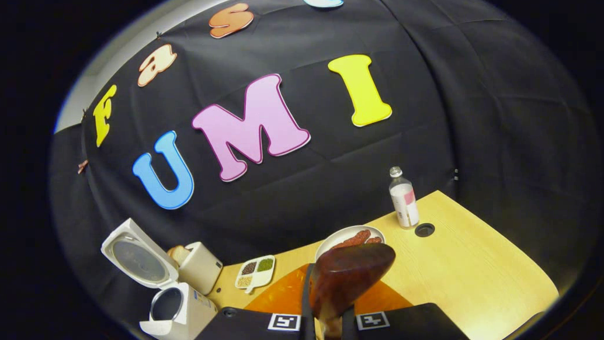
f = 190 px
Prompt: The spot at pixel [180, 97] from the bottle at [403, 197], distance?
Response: 87.2 cm

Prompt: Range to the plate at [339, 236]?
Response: 53.1 cm

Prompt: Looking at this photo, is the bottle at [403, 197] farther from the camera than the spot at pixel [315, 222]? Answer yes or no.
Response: no

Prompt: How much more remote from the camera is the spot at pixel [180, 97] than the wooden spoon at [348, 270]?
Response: 52.6 cm

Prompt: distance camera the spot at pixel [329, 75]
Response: 59.5 cm

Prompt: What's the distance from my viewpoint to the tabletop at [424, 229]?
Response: 39.1 cm

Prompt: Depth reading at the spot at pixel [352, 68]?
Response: 58.8 cm

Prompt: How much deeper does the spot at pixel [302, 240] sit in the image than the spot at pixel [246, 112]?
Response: 10.1 cm

